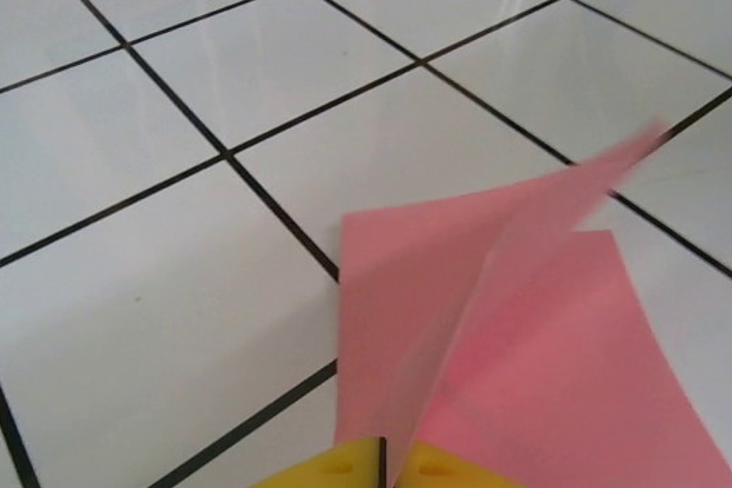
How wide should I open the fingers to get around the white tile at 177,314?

9.5 cm

